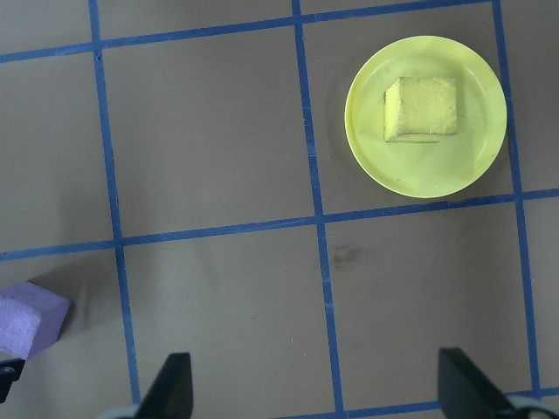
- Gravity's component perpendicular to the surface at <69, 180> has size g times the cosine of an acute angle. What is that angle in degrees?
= 0
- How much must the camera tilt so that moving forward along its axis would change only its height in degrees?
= 2
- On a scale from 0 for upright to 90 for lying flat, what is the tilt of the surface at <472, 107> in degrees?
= 86
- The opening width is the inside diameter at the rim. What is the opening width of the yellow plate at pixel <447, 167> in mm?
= 174
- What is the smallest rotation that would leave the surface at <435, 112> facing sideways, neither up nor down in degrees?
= 89
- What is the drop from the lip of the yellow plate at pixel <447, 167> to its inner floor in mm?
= 15
